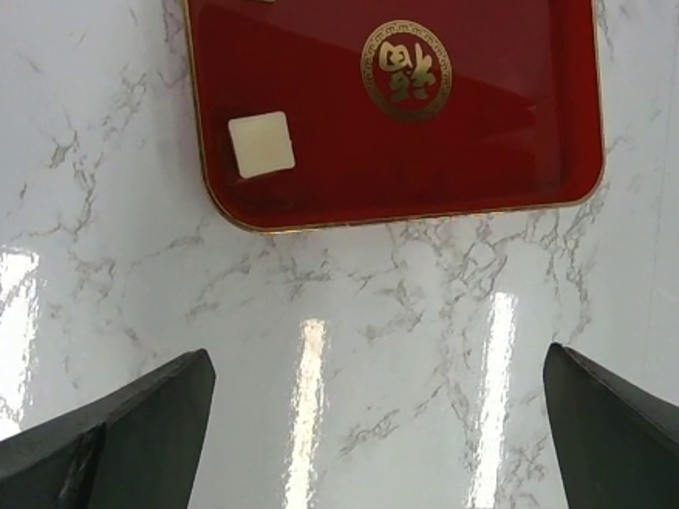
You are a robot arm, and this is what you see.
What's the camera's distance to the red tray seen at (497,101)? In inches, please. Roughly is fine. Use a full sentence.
Measured from the camera, the red tray seen at (497,101) is 14 in away.
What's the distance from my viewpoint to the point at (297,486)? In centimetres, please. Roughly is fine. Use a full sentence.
The estimated depth of the point at (297,486) from the camera is 32 cm.
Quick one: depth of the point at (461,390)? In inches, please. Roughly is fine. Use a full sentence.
Measured from the camera, the point at (461,390) is 14 in away.
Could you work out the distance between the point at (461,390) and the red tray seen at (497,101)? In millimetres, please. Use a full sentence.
The Euclidean distance from the point at (461,390) to the red tray seen at (497,101) measures 173 mm.
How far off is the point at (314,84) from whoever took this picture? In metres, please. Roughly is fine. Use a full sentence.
Seen from the camera, the point at (314,84) lies at a depth of 0.32 m.
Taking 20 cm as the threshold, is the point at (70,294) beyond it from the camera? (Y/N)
Y
